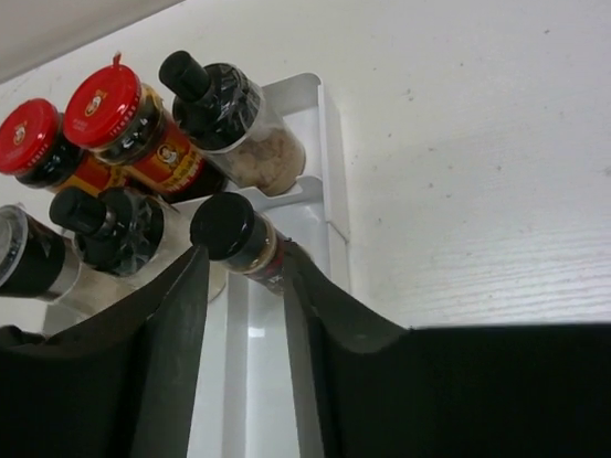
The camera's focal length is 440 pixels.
Operator: Give the 3D distance separating the black-nozzled bottle at (130, 234) and the white tray at (243, 411).
Robot: The white tray at (243, 411) lies at a distance from the black-nozzled bottle at (130, 234) of about 148mm.
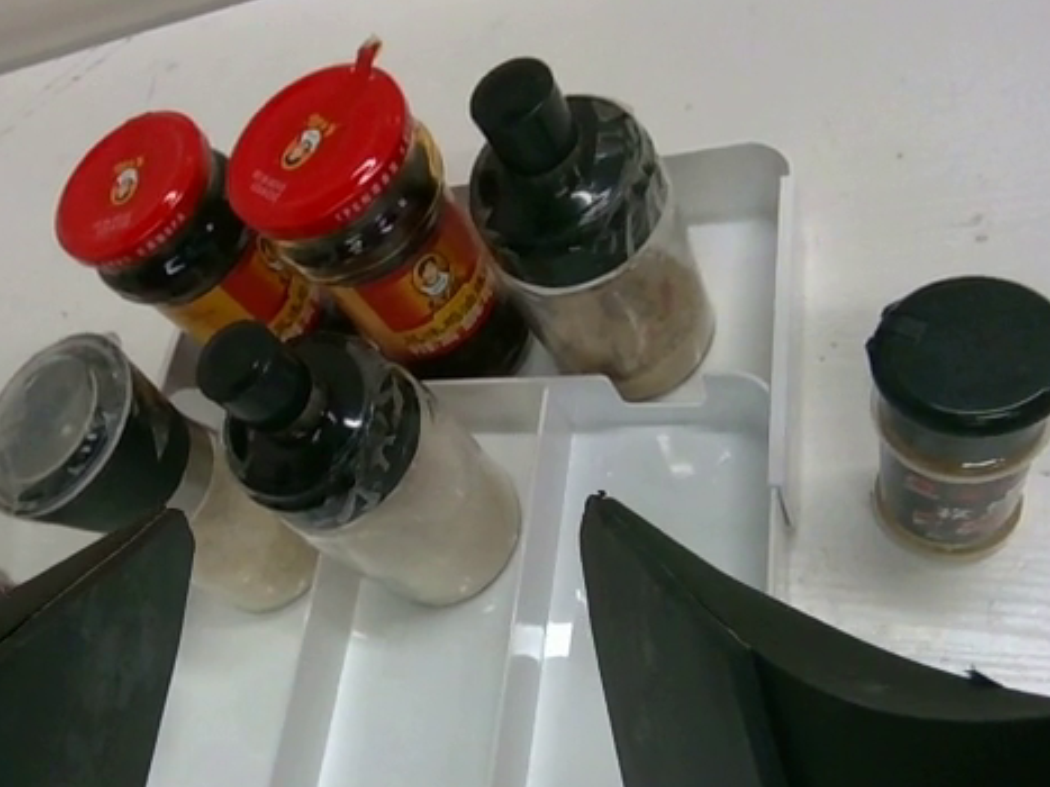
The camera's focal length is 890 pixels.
Operator: Give the 3D distance separating the small black-capped jar at (972, 354) and the white tray at (381, 770).
Robot: The white tray at (381, 770) lies at a distance from the small black-capped jar at (972, 354) of about 233mm.
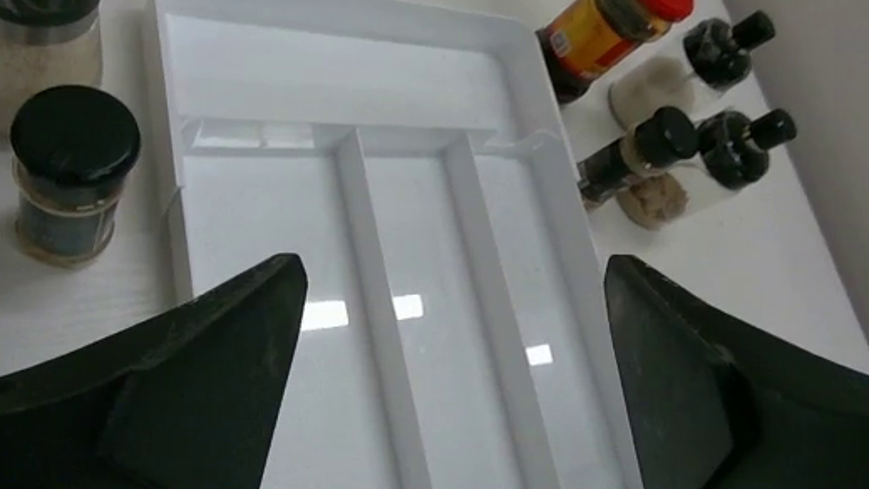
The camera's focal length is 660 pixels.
Operator: Give the 3D distance separating the black-capped jar at (74, 136) and the white tray at (375, 138).
Robot: The white tray at (375, 138) lies at a distance from the black-capped jar at (74, 136) of about 191mm.
